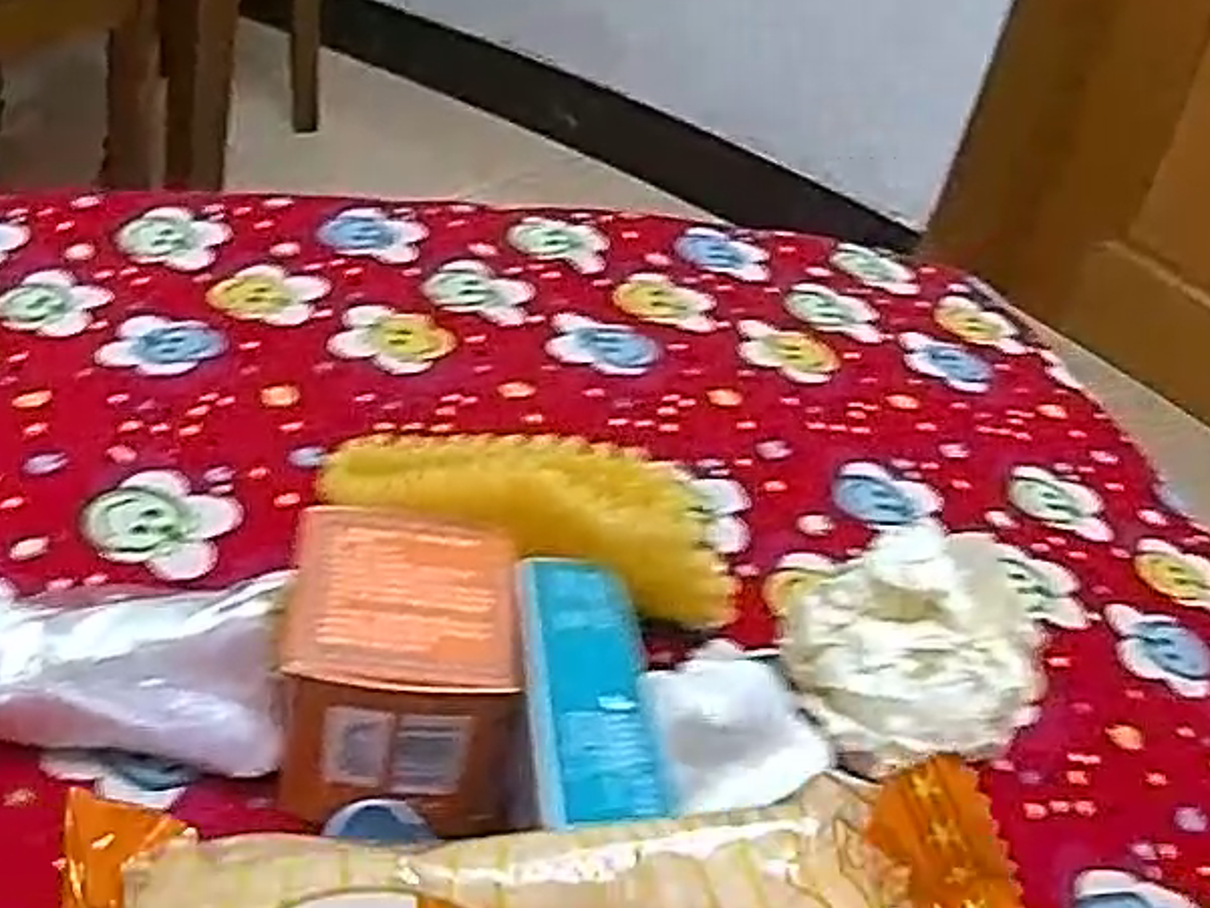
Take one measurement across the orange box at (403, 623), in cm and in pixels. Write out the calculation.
True span ≈ 5.7 cm
Edge pixels: (387, 796), (413, 516)
Apparent span = sqrt((413 - 387)^2 + (796 - 516)^2) = 281 px
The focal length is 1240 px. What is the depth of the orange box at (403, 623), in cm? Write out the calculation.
Distance from the camera = focal length * true span / apparent span = 1240 * 5.7 / 281 = 25.2 cm
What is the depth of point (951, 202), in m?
1.657
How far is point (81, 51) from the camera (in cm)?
197.0
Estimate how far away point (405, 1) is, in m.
2.053
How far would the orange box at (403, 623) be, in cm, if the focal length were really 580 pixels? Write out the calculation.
Distance from the camera = focal length * true span / apparent span = 580 * 5.7 / 281 = 11.8 cm
